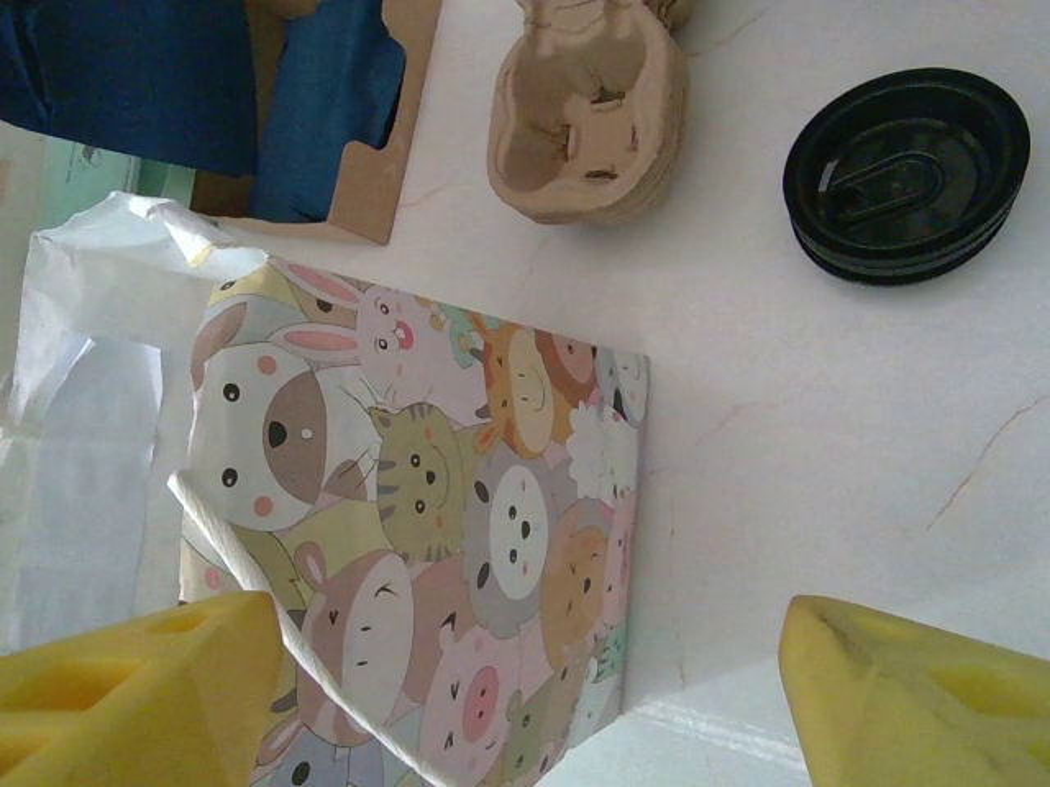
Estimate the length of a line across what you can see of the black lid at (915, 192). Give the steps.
Real span ≈ 9.0 cm
Edge pixels: (878, 80), (942, 273)
Span in pixels = √((942 − 878)² + (273 − 80)²) = 203 px
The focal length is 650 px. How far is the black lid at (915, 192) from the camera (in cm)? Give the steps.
Depth = focal length × real span / span in pixels = 650 × 9.0 / 203 = 28.8 cm
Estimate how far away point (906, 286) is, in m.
0.30
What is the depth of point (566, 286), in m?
0.41
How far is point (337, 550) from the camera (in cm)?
17.9
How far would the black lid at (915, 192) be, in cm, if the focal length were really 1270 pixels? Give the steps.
Depth = focal length × real span / span in pixels = 1270 × 9.0 / 203 = 56.3 cm
